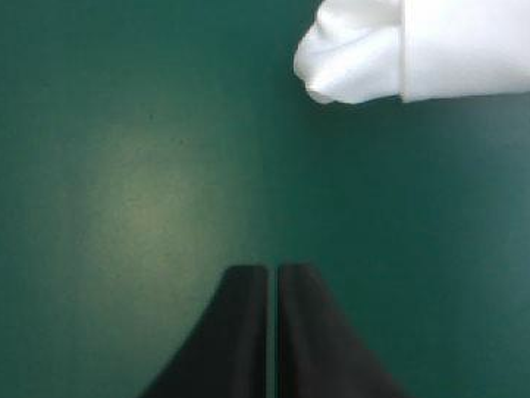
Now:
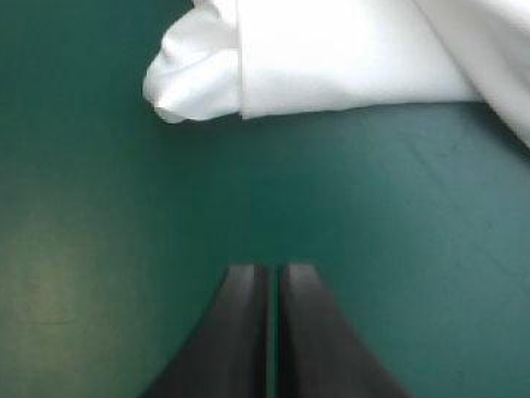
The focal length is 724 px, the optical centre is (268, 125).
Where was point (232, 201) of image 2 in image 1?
[386, 191]
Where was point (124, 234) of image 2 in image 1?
[267, 218]
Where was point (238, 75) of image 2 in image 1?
[399, 55]
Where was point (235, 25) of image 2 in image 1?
[399, 0]
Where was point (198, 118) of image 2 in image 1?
[352, 101]
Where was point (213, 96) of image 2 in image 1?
[369, 77]
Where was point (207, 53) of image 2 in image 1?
[366, 31]
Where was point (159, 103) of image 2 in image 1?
[309, 83]
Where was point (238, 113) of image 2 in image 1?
[397, 96]
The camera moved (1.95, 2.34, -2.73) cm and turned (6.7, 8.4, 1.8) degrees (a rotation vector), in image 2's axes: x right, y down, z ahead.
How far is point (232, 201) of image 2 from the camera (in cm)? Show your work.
Match in image 1: (386, 191)
Lens distortion: small
Without the rotation = (386, 191) rotated by (-6.7, -8.4, -1.8) degrees = (283, 274)
Disparity in y = 274 - 201 = 73 px
Pixels from centre = 274 - 125 = 149 px
Depth = (focal length · move down - pixels from centre · move ahead) / disparity = (724 · 2.34 - 149 · (-2.73)) / 73 = (1694.16 - (-406.77)) / 73 = 2100.93 / 73 = 28.8 cm
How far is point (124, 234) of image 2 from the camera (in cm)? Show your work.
Match in image 1: (267, 218)
Lens distortion: small
Without the rotation = (267, 218) rotated by (-6.7, -8.4, -1.8) degrees = (163, 309)
Disparity in y = 309 - 234 = 75 px
Pixels from centre = 309 - 125 = 184 px
Depth = (focal length · move down - pixels from centre · move ahead) / disparity = (724 · 2.34 - 184 · (-2.73)) / 75 = (1694.16 - (-502.32)) / 75 = 2196.48 / 75 = 29.3 cm
